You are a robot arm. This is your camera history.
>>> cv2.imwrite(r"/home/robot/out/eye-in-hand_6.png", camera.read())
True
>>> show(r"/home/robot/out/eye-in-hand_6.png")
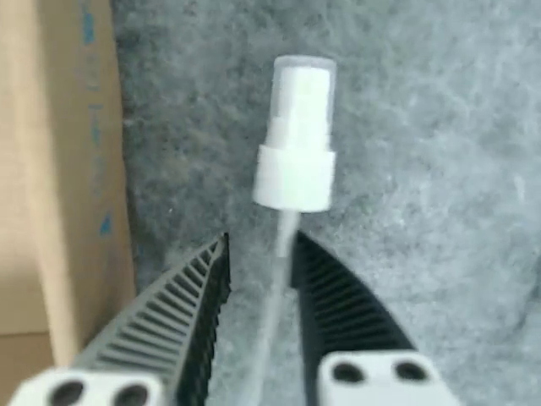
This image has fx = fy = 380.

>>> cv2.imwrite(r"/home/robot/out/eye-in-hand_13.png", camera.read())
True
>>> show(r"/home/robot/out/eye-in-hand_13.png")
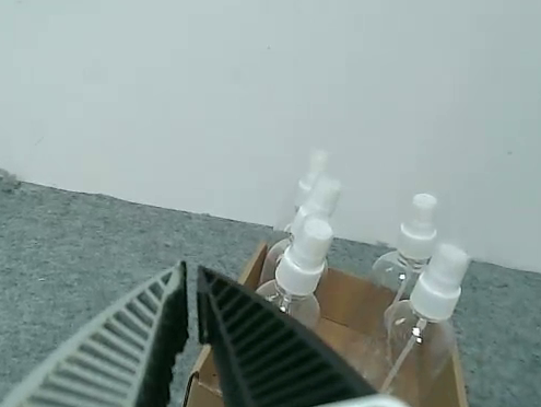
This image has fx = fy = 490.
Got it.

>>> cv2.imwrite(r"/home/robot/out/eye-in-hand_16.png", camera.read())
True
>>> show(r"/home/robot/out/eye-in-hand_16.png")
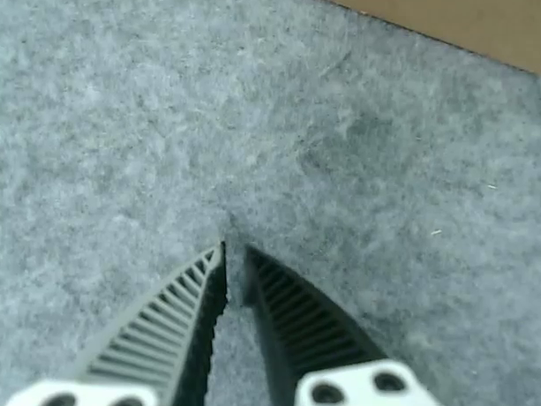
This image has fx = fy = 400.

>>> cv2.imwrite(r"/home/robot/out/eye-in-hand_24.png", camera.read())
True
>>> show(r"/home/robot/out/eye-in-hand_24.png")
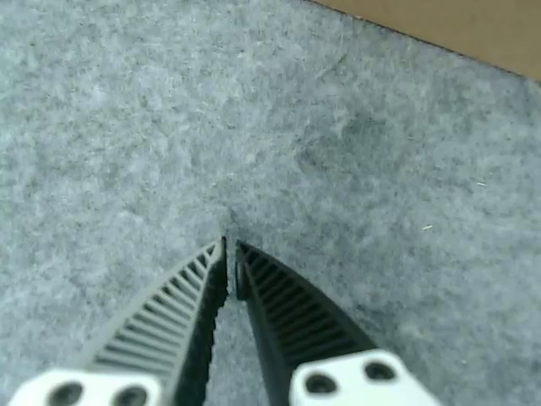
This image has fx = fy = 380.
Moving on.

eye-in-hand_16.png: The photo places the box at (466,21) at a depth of 185mm.
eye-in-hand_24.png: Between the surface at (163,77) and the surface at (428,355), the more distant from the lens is the surface at (163,77).
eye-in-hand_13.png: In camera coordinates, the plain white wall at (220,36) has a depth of 482mm.
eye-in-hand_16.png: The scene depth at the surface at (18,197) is 177mm.
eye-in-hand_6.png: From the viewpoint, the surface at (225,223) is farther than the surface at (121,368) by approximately 62mm.
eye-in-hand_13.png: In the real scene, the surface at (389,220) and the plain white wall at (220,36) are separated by 290mm, point to point.
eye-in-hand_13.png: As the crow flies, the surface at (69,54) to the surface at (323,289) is 339mm.
